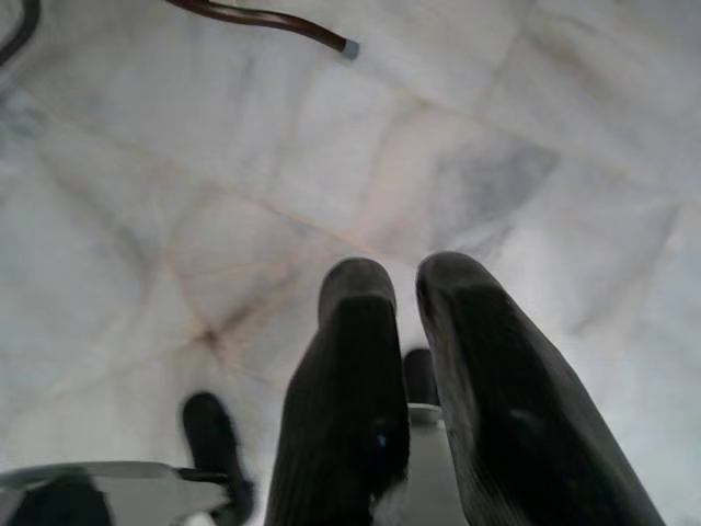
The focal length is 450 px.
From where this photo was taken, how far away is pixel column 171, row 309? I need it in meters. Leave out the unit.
0.686

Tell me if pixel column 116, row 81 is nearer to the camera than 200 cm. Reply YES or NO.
YES

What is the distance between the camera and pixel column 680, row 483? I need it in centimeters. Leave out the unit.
60.6

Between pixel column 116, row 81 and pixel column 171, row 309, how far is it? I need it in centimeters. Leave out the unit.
47.5

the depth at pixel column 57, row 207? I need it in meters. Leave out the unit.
0.787

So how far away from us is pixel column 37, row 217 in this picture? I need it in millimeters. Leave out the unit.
789

